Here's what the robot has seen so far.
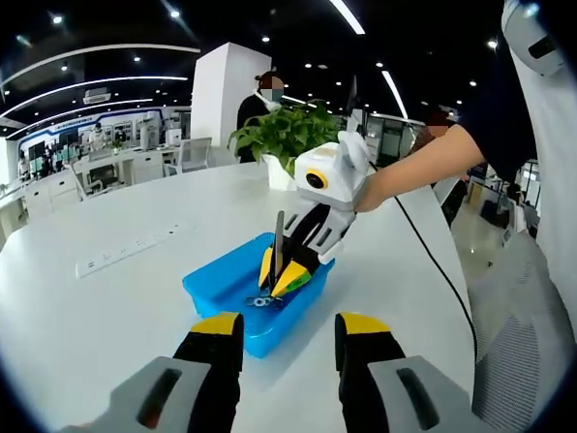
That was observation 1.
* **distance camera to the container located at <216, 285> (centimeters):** 24.7
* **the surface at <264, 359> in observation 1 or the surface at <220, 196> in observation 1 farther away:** surface at <220, 196> in observation 1
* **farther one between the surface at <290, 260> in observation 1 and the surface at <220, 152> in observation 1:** surface at <220, 152> in observation 1
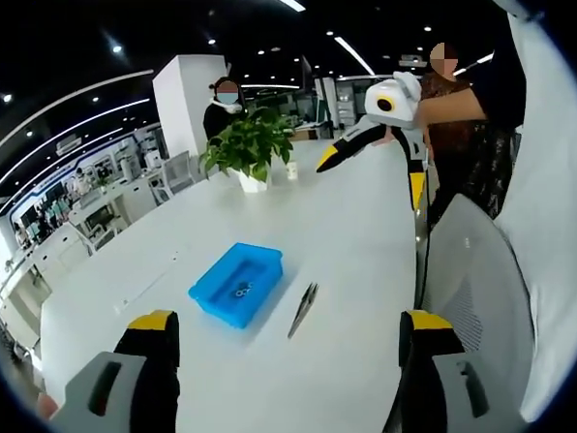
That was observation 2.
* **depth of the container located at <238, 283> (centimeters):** 40.4
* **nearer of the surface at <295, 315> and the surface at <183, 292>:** surface at <295, 315>
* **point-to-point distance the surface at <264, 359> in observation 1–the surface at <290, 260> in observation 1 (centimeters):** 12.0
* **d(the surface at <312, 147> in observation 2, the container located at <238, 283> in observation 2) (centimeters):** 134.6
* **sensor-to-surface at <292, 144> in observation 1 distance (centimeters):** 62.4
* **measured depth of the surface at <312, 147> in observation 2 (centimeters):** 152.9
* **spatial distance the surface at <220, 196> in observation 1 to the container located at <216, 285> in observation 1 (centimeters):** 45.1
